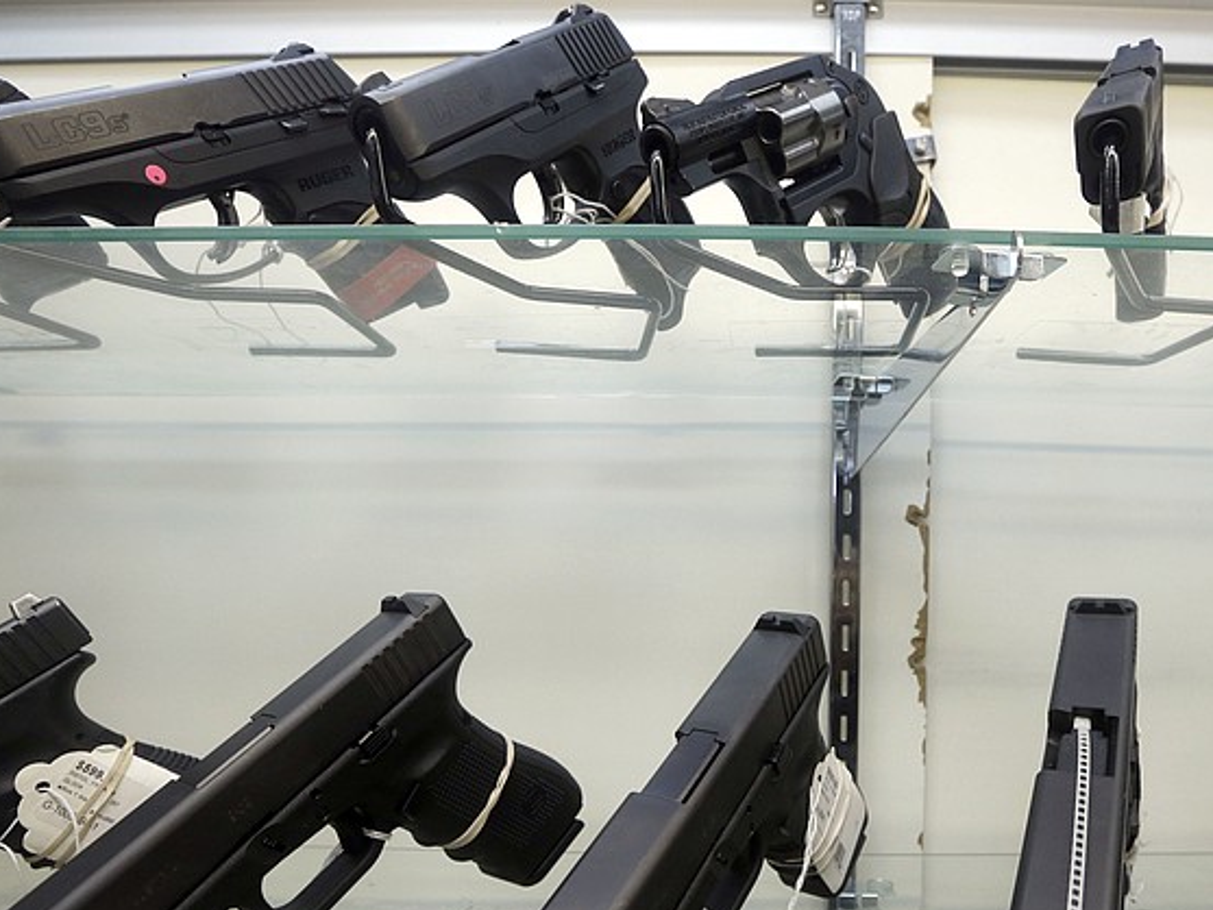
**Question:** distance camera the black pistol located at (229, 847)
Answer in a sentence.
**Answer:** I'd estimate 12.2 in.

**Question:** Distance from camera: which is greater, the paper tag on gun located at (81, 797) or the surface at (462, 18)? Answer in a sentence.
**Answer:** The surface at (462, 18) is further away.

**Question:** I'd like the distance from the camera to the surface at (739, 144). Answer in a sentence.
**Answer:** It's roughly 13.4 in from the lens.

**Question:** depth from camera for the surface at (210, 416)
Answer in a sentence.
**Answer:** I'd estimate 19.8 in.

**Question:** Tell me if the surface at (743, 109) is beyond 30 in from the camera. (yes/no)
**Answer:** No.

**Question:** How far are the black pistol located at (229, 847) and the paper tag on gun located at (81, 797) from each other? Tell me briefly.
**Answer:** ~2.6 in

